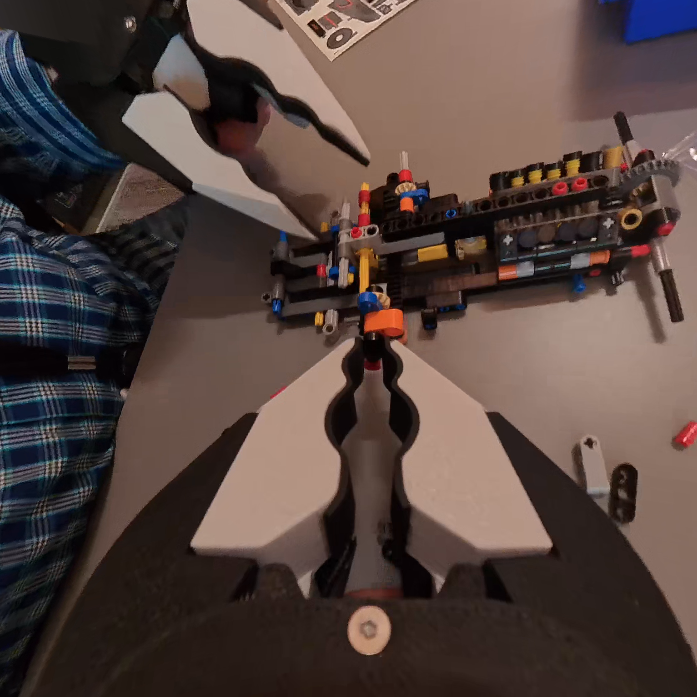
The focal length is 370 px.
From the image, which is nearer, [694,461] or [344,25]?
[694,461]

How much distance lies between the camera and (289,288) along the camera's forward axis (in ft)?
0.761

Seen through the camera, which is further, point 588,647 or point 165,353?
point 165,353

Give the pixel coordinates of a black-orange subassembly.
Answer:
[381, 323]

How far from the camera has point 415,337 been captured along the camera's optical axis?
7.82 inches

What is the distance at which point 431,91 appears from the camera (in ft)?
0.886

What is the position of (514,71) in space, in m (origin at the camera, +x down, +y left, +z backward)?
(-0.179, -0.110, -0.249)

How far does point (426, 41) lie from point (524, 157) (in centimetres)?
14.6

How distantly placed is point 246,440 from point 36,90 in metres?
0.337

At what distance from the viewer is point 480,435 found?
8.4 cm

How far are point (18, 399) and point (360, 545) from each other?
0.637 feet

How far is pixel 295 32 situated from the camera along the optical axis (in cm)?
36.1

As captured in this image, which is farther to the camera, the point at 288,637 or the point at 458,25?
the point at 458,25

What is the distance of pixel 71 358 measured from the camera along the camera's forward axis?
0.231m

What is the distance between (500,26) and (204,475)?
1.134ft

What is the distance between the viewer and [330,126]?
0.607 ft

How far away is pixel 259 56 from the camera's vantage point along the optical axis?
0.183 metres

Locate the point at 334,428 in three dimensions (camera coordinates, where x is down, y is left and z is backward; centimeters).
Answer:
(2.1, 0.3, -9.2)
